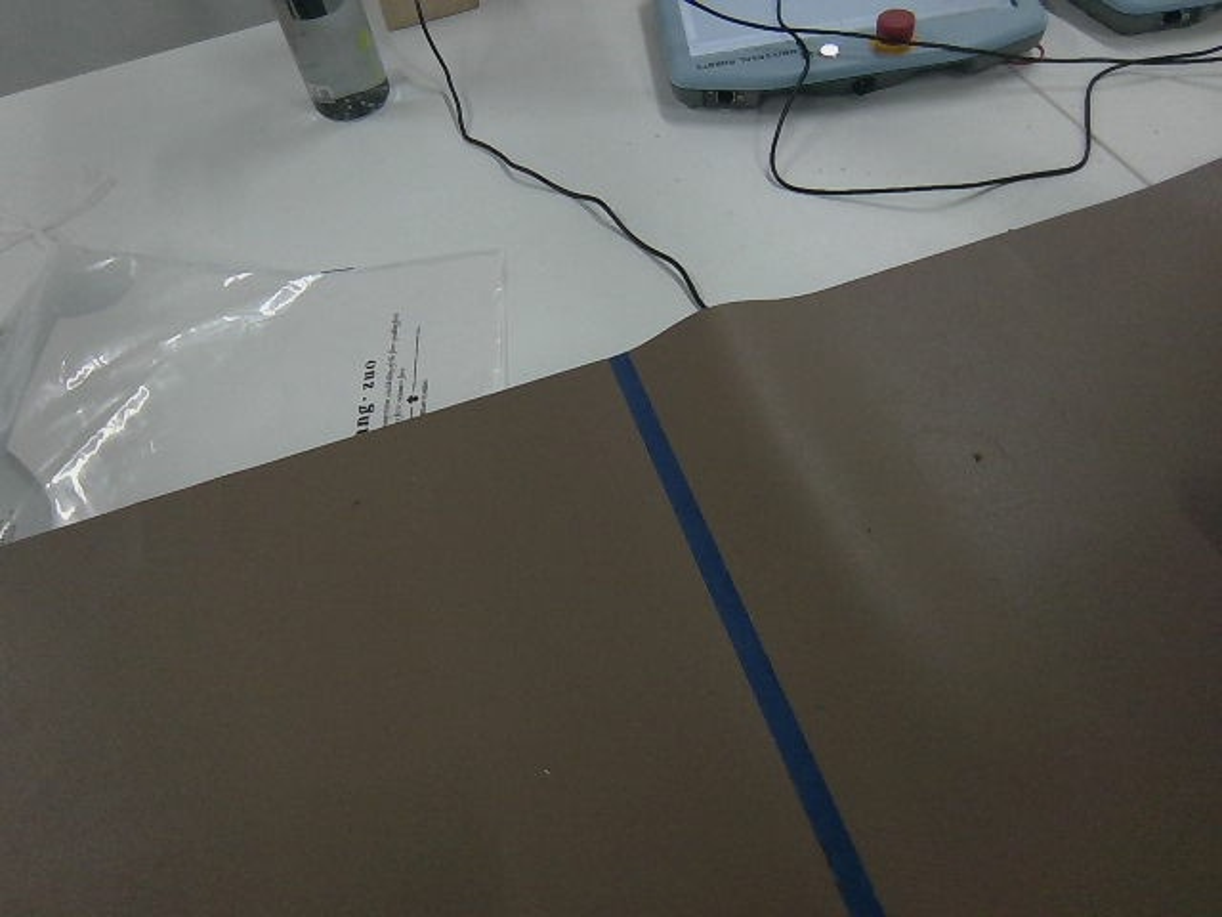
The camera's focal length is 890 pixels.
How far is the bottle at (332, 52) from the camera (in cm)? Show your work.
True size ≈ 6.6 cm
Endpoints: (298, 66), (370, 37)
Size in the image = √((370 − 298)² + (66 − 37)²) = 78 px
Distance = focal length × true size / size in the image = 890 × 6.6 / 78 = 75.3 cm
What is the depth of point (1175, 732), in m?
0.291
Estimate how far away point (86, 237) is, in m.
0.714
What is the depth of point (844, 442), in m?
0.378
